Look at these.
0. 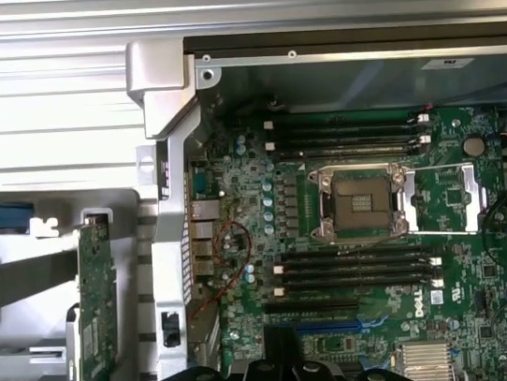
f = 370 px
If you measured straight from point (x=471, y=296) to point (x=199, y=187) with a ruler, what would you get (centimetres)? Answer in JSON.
{"result_cm": 28.6}
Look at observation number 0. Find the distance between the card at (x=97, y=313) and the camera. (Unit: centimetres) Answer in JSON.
{"result_cm": 31.5}
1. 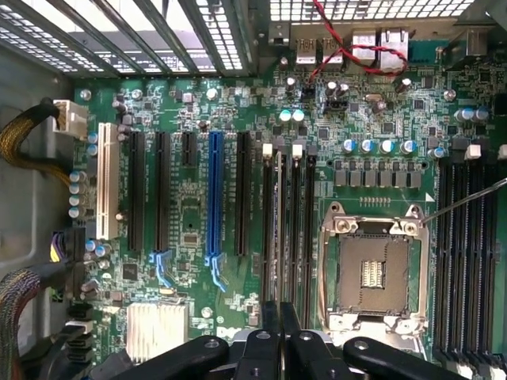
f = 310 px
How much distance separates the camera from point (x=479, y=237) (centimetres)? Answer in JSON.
{"result_cm": 21.7}
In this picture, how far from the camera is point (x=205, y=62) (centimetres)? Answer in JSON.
{"result_cm": 21.4}
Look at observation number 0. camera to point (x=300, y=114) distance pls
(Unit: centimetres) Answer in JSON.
{"result_cm": 36.7}
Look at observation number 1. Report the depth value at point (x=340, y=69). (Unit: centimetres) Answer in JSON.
{"result_cm": 22.5}
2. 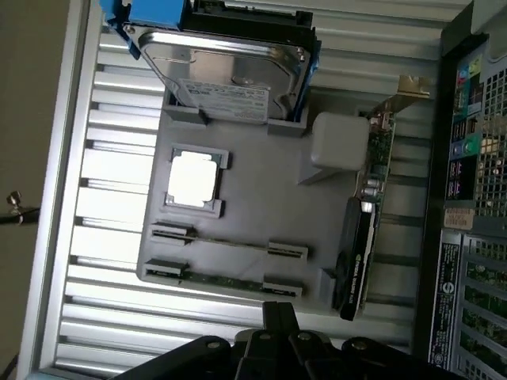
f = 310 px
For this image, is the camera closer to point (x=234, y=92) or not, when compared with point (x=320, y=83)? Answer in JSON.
{"result": true}
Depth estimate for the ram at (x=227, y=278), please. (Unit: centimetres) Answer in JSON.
{"result_cm": 29.6}
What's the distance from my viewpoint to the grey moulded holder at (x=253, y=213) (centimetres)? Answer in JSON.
{"result_cm": 30.2}
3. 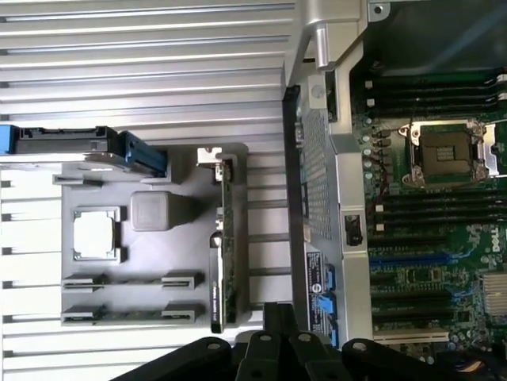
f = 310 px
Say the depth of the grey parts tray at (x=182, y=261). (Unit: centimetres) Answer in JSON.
{"result_cm": 36.0}
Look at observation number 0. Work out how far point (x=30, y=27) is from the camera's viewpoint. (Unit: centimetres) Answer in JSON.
{"result_cm": 39.1}
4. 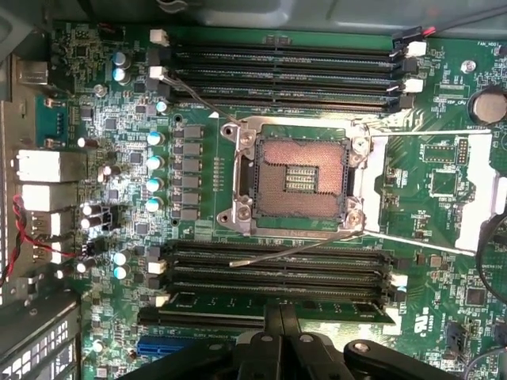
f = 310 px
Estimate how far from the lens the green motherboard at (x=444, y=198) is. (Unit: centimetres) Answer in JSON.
{"result_cm": 20.1}
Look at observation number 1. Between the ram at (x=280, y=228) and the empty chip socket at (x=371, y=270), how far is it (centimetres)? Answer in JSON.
{"result_cm": 7.3}
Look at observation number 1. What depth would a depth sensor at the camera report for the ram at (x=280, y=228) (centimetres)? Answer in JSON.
{"result_cm": 22.8}
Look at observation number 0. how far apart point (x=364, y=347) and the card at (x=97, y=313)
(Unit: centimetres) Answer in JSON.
{"result_cm": 25.1}
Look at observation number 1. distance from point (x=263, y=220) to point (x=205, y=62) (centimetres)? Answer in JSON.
{"result_cm": 11.8}
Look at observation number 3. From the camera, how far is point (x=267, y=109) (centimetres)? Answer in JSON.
{"result_cm": 37.7}
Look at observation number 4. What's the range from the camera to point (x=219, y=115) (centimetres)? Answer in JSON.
{"result_cm": 19.8}
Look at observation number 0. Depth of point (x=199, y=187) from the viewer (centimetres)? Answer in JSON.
{"result_cm": 35.6}
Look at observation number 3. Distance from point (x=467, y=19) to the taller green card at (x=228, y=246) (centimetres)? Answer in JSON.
{"result_cm": 27.7}
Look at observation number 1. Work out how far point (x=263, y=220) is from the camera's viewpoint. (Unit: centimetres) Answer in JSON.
{"result_cm": 23.1}
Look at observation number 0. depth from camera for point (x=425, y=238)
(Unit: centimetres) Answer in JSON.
{"result_cm": 36.2}
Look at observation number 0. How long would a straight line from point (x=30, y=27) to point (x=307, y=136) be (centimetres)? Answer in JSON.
{"result_cm": 31.8}
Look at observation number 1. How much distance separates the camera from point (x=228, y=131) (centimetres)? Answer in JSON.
{"result_cm": 23.5}
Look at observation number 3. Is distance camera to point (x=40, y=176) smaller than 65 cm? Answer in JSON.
{"result": true}
